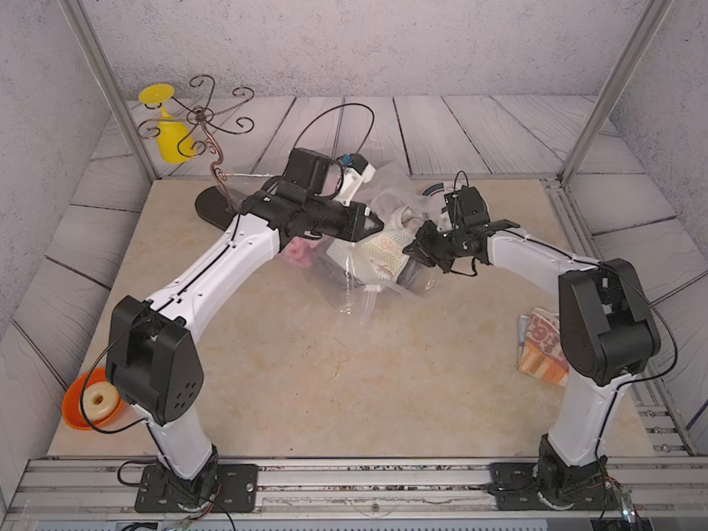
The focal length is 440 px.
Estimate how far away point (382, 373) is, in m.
0.88
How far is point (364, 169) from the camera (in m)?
0.74
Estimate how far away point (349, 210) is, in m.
0.72
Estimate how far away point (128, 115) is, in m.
1.10
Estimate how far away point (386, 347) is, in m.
0.91
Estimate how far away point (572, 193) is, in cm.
126.0
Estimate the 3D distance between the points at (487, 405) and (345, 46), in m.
0.81
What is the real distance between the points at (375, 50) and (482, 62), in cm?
25.0
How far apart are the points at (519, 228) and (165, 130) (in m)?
0.76
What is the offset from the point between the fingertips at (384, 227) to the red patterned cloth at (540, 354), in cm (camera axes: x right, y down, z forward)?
32.1, 25.7, 8.2
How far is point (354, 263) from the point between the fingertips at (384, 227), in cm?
9.6
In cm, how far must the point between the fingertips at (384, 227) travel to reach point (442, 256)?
15.3
